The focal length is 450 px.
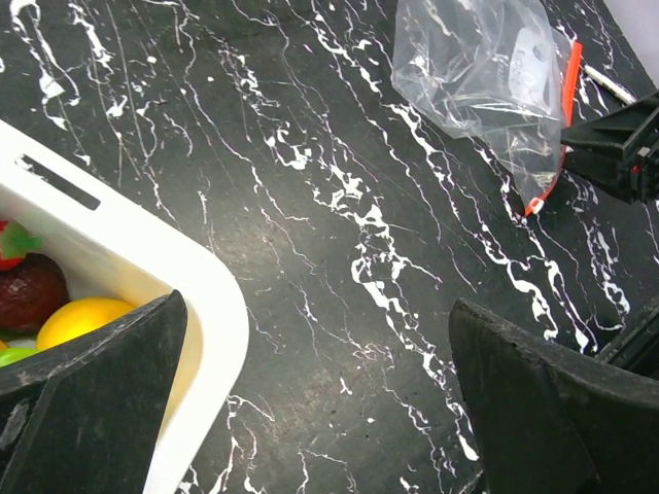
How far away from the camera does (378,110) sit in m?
0.43

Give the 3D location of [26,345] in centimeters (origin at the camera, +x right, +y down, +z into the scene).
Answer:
(-18.8, 6.1, 26.9)

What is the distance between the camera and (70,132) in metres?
0.33

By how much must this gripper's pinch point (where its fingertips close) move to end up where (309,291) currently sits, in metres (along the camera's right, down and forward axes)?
(-0.012, 0.017, 0.218)

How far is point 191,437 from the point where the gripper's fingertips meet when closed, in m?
0.08

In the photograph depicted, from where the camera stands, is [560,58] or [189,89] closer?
[189,89]

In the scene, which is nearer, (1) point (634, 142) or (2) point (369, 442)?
(2) point (369, 442)

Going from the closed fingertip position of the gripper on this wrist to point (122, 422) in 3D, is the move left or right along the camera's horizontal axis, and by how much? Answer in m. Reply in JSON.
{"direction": "left", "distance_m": 0.044}

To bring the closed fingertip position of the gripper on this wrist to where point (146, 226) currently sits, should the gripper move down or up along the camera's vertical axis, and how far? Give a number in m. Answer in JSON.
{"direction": "up", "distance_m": 0.029}

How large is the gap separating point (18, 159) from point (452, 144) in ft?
1.25

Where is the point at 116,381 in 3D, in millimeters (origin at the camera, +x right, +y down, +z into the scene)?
(-49, 31, 100)

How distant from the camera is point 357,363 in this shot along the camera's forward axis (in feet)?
1.21

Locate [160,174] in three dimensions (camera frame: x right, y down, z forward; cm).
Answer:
(-13.2, -5.7, 34.5)

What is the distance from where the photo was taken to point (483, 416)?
0.385 ft

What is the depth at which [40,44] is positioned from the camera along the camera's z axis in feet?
1.10

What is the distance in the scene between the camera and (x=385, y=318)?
386 mm

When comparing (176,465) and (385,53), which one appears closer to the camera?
(176,465)

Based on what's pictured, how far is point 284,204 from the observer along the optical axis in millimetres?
377

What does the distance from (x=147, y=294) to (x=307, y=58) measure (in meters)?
0.29

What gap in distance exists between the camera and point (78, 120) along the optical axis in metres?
0.33

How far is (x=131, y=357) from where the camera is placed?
10.8cm

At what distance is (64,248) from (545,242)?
17.32 inches

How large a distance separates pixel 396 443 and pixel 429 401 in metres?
0.05

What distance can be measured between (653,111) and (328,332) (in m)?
0.36

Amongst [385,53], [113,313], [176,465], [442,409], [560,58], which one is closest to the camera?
[176,465]

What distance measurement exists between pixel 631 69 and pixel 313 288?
0.55 meters

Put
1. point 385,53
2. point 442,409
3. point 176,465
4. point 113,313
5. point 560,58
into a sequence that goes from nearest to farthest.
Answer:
point 176,465
point 113,313
point 442,409
point 385,53
point 560,58
